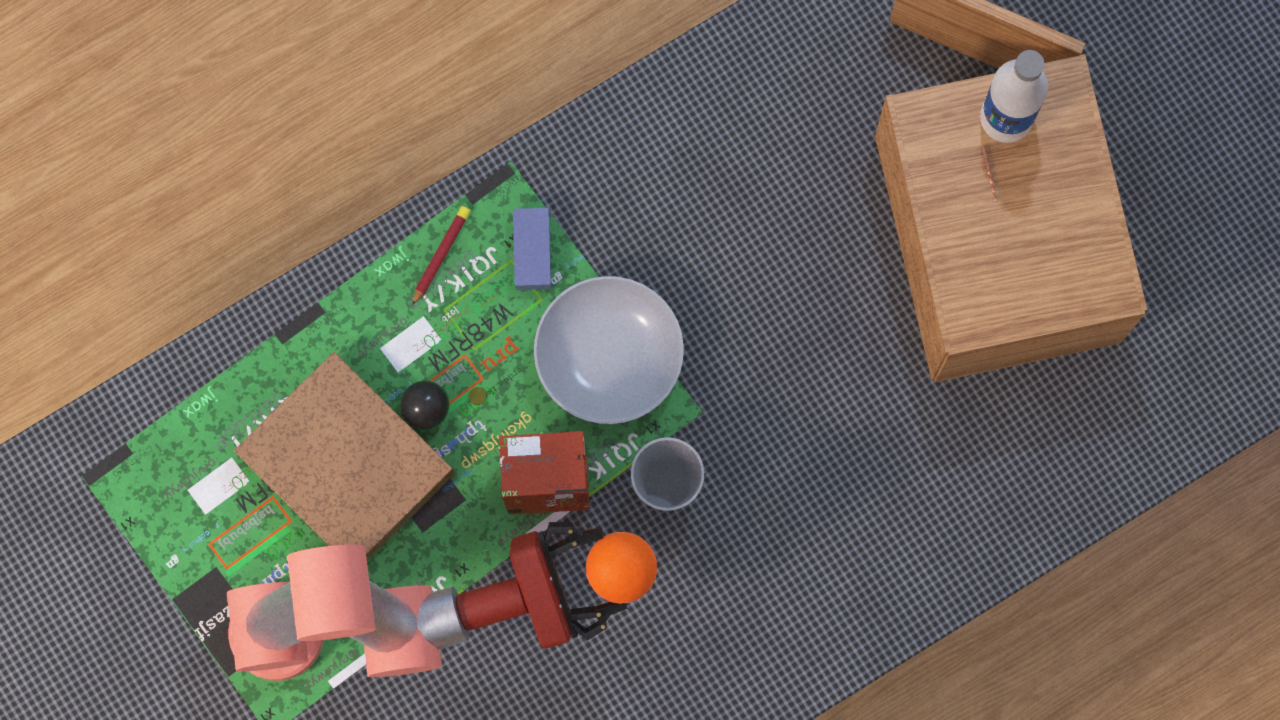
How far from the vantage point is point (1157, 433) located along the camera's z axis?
3759 millimetres

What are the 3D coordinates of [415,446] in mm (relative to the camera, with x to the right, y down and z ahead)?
(-258, 99, 3714)

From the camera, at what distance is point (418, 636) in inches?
138.02

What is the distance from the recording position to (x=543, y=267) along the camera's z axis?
3765mm

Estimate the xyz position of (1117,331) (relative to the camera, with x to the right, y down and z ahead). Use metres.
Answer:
(0.544, -0.032, 3.679)

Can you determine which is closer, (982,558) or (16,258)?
(982,558)

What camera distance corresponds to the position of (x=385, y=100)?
473.0 centimetres

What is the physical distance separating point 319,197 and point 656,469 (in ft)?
3.712

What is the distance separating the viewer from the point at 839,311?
3.786 metres

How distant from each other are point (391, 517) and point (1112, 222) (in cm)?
88.3

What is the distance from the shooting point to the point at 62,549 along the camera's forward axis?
3745 mm

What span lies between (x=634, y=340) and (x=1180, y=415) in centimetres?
64.2

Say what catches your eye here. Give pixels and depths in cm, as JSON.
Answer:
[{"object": "cup", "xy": [667, 474], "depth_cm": 375.1}, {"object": "bowl", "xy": [608, 350], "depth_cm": 377.3}]

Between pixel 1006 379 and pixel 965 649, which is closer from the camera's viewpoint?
pixel 1006 379

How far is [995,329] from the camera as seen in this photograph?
3586 millimetres

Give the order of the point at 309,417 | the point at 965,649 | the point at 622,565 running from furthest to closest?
the point at 965,649 → the point at 309,417 → the point at 622,565

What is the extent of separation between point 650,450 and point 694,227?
29.0 cm

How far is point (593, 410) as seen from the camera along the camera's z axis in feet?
12.291
